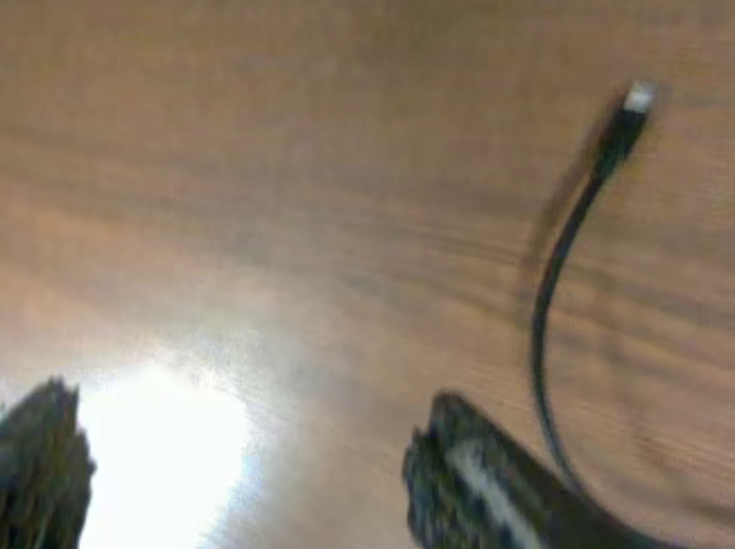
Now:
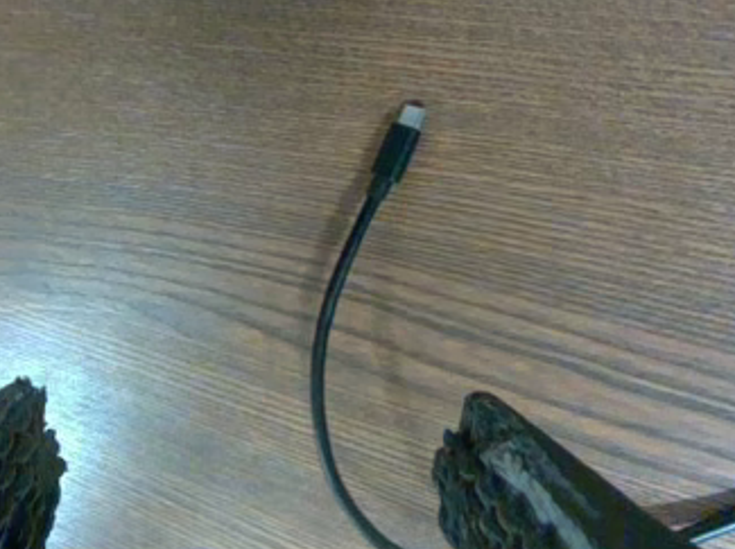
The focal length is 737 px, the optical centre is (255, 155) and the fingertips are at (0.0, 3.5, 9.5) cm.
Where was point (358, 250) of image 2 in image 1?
[577, 232]
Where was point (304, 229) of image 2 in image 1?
[523, 210]
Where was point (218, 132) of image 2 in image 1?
[439, 119]
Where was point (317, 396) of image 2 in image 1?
[536, 374]
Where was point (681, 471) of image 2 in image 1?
out of view
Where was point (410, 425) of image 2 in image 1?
[632, 405]
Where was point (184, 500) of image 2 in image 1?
[391, 467]
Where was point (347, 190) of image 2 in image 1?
[569, 174]
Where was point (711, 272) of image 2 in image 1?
out of view
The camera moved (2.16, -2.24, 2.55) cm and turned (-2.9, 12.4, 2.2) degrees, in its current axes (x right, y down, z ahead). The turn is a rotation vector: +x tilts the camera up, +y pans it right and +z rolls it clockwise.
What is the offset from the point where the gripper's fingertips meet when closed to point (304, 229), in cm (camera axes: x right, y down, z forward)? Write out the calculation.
In image 1: (523, 210)
Lens distortion: small
Without the rotation = (523, 210) rotated by (2.9, -12.4, -2.2) degrees = (354, 164)
Parallax in y = 164 − 229 = -65 px
Pixels from centre = 164 − 155 = 9 px
Depth = (focal length × move down − pixels from centre × move ahead) / parallax = (737 × (-2.24) − 9 × 2.55) / (-65) = (-1650.88 − 22.95) / (-65) = -1673.83 / (-65) = 25.8 cm
Right of the camera = (x − centre x) × depth / focal length = (304 − 255) × 25.8 / 737 = 1.7 cm
Down from the camera = (y − centre y) × depth / focal length = (229 − 155) × 25.8 / 737 = 2.6 cm
Offset = (right, down, depth) − fingertips = (1.7, 2.6, 25.8) − (0.0, 3.5, 9.5) = (1.7, -0.9, 16.3) cm
Would the fingertips close on that exact spot? no
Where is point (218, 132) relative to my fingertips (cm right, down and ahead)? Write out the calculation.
In image 1: (439, 119)
Lens distortion: small
Without the rotation = (439, 119) rotated by (2.9, -12.4, -2.2) degrees = (274, 79)
Parallax in x = 274 − 218 = 56 px
Pixels from centre = 274 − 255 = 19 px
Depth = (focal length × move right − pixels from centre × move ahead) / parallax = (737 × 2.16 − 19 × 2.55) / 56 = (1591.92 − 48.45) / 56 = 1543.47 / 56 = 27.6 cm
Right of the camera = (x − centre x) × depth / focal length = (218 − 255) × 27.6 / 737 = -1.4 cm
Down from the camera = (y − centre y) × depth / focal length = (132 − 155) × 27.6 / 737 = -0.9 cm
Offset = (right, down, depth) − fingertips = (-1.4, -0.9, 27.6) − (0.0, 3.5, 9.5) = (-1.4, -4.4, 18.1) cm
Would the fingertips close on that exact spot? no
